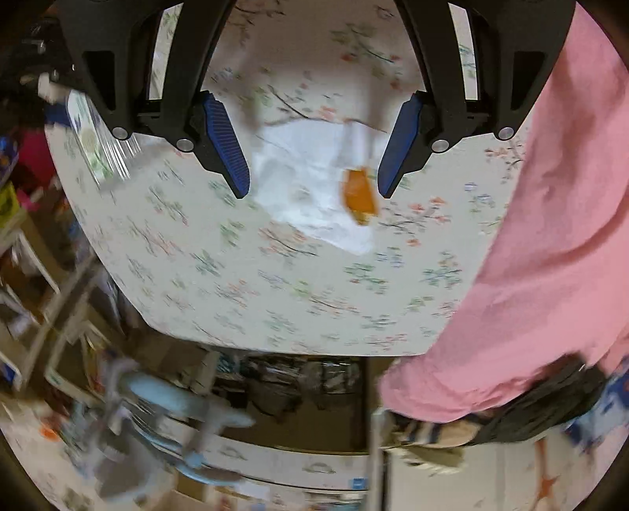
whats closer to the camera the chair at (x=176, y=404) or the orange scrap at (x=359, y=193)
orange scrap

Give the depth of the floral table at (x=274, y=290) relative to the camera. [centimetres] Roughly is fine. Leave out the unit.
26

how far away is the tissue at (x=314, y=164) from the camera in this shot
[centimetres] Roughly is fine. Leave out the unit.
16

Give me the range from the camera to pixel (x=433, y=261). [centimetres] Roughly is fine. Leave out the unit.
21

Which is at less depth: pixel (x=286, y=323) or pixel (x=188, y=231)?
pixel (x=188, y=231)

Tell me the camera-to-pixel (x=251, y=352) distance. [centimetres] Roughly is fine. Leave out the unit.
136

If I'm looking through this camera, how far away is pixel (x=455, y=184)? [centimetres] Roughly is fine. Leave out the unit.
15

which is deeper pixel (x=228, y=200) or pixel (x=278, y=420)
pixel (x=278, y=420)

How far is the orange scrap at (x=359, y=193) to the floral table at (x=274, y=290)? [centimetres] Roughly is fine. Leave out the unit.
15

